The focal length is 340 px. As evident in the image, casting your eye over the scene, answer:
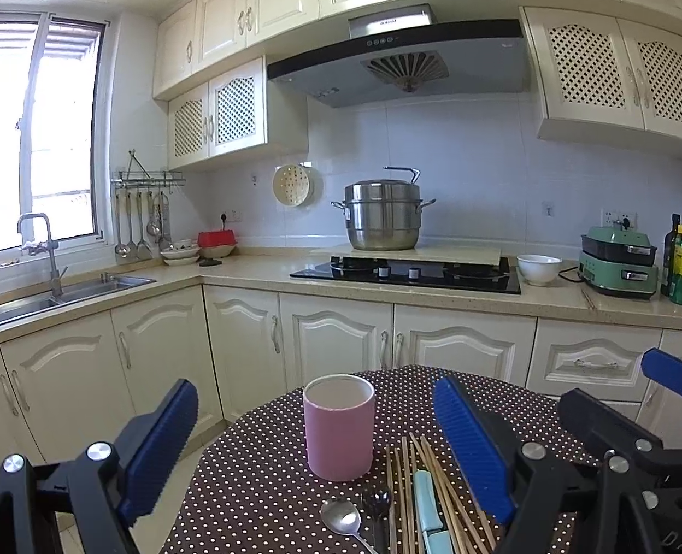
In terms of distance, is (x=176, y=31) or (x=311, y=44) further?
(x=176, y=31)

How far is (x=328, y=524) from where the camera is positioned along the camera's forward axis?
26.5cm

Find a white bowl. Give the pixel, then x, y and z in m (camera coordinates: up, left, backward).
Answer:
(539,267), at (0.031, -0.567, -0.843)

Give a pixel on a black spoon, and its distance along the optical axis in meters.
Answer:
(378, 505), 0.289 meters

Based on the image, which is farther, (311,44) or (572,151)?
(311,44)

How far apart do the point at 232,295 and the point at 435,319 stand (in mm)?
719

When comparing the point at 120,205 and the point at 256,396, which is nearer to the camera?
the point at 256,396

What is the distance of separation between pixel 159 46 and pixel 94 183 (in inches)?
34.13

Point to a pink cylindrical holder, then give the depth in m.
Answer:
(339,427), 0.329 m

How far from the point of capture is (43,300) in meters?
0.907

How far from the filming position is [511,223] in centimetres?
118.8

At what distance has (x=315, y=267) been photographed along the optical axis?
4.094 feet

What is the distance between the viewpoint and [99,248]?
50.93 inches

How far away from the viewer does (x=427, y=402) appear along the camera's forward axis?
0.493m

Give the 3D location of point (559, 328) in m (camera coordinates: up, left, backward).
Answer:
(-0.120, -0.546, -0.700)

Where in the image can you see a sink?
(55,300)

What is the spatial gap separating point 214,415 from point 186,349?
1.195 feet

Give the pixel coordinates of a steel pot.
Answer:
(383, 216)

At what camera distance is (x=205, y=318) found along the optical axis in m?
1.266

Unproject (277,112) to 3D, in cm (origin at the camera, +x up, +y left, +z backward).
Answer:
(71.3, 26.1, -131.0)

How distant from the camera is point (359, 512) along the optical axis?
28.6 centimetres

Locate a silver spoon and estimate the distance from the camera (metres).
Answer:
(342,517), 0.268 metres

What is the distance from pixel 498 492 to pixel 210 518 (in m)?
0.326
